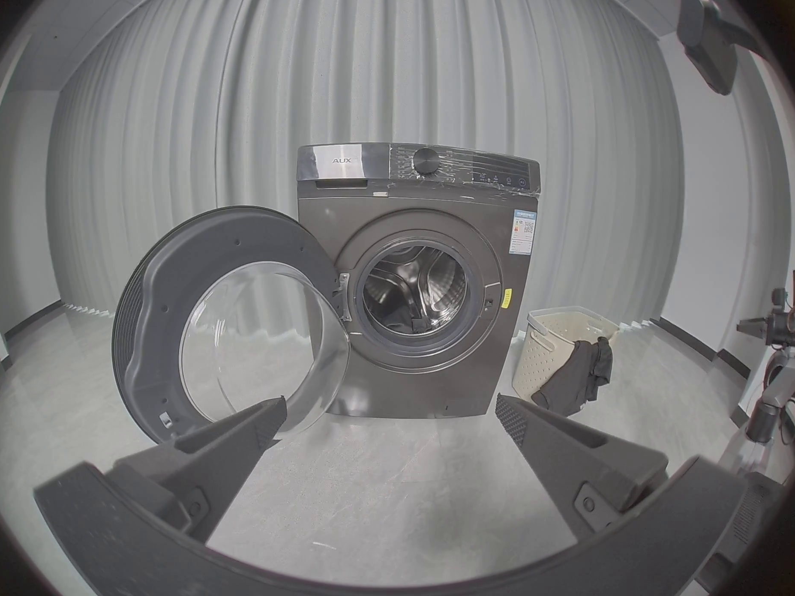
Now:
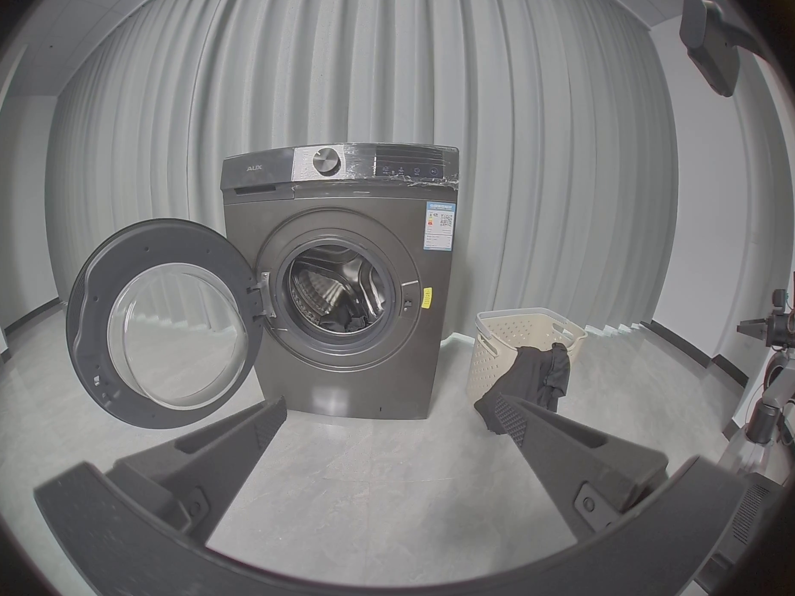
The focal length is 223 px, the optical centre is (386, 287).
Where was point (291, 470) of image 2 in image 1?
[366, 479]
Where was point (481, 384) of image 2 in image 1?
[532, 378]
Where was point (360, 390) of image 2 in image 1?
[427, 390]
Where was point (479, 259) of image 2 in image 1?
hidden
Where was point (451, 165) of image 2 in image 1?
[534, 178]
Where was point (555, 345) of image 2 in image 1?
[600, 338]
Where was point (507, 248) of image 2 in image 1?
[539, 251]
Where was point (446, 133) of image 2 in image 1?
[488, 140]
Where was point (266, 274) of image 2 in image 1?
[345, 275]
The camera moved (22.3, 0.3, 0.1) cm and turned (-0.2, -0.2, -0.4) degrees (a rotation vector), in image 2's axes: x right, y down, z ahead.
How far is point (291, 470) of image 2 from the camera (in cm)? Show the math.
Same point in image 1: (366, 479)
Lens distortion: too large to triangulate
Estimated depth ~ 51.8 cm
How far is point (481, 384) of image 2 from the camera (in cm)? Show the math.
Same point in image 1: (532, 378)
Lens distortion: too large to triangulate
Estimated depth ~ 71.6 cm
